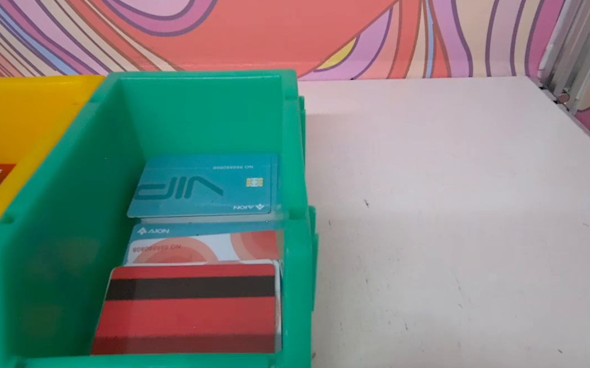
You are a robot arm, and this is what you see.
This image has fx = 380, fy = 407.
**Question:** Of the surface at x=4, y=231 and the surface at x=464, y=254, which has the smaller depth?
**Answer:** the surface at x=4, y=231

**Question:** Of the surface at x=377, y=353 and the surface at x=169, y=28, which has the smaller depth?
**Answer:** the surface at x=377, y=353

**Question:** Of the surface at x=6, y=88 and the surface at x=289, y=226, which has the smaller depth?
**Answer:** the surface at x=289, y=226

